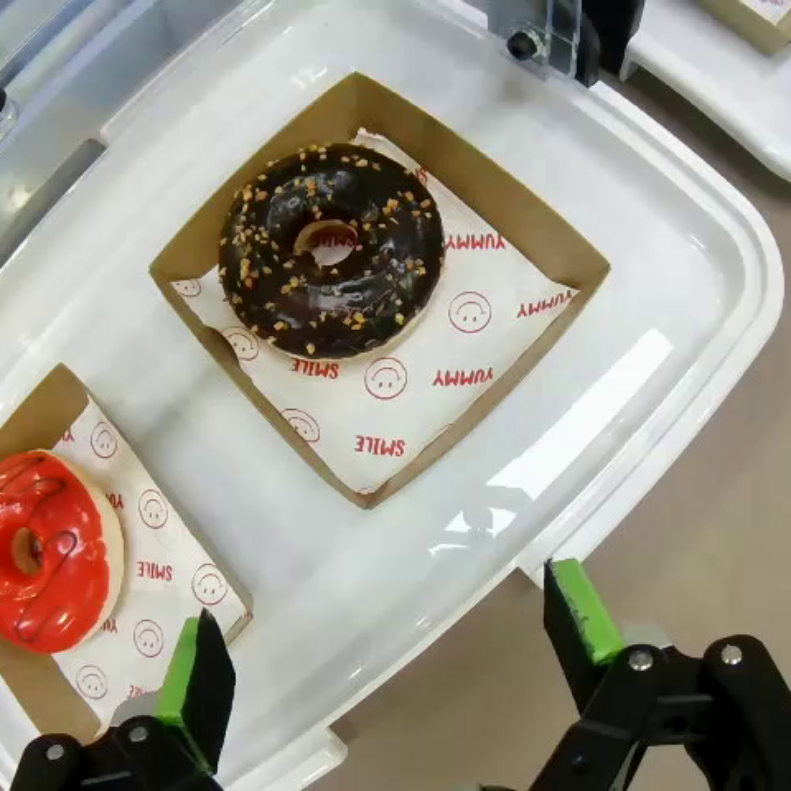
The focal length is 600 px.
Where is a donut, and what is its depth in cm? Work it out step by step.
Pixel: (318, 312)
Edges: (233, 203), (428, 300)
Size in the image = sqrt((428 - 233)**2 + (300 - 203)**2) = 218 px
Physical size ~ 8.8 cm
Depth = focal length * physical size / size in the image = 600 * 8.8 / 218 = 24.2 cm
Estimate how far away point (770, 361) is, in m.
0.212
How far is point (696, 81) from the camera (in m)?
0.206
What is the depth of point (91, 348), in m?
0.282
